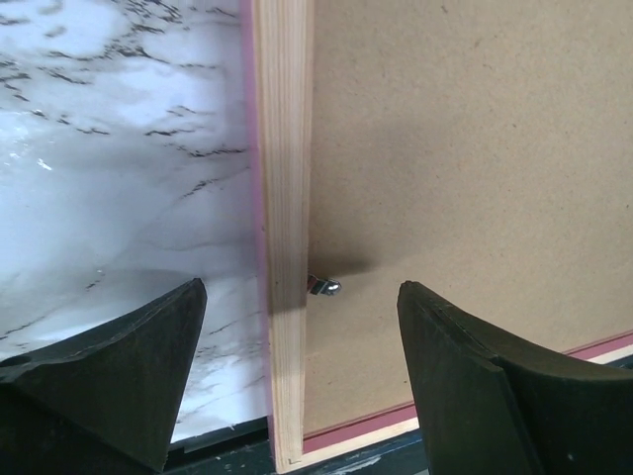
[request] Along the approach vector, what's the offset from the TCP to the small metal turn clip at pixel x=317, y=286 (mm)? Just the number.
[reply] 8
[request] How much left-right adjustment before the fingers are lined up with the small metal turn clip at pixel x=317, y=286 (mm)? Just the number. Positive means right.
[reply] +6
